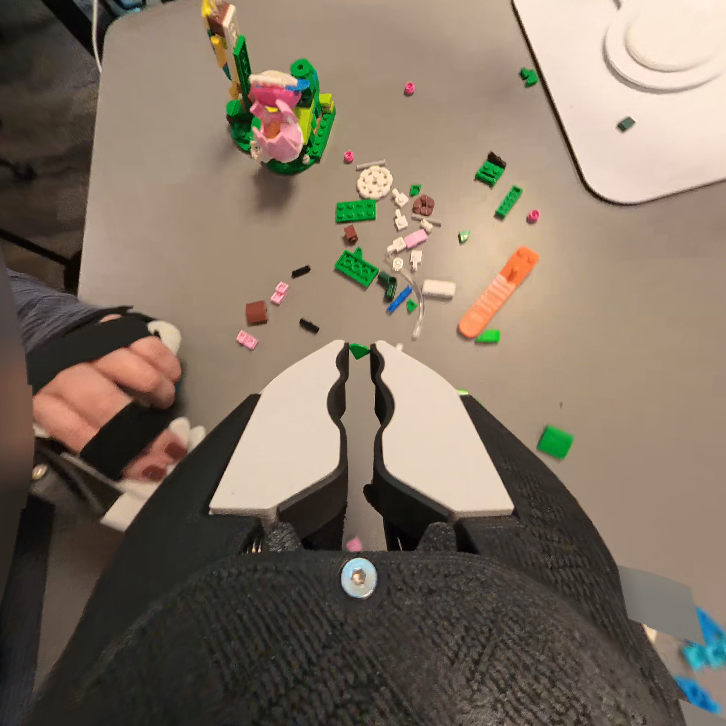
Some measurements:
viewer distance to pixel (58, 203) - 1280 millimeters
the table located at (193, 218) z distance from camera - 276 millimeters
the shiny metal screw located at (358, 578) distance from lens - 52 millimeters
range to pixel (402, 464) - 72 millimeters
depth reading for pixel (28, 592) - 267 millimeters
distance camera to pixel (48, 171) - 1317 millimeters
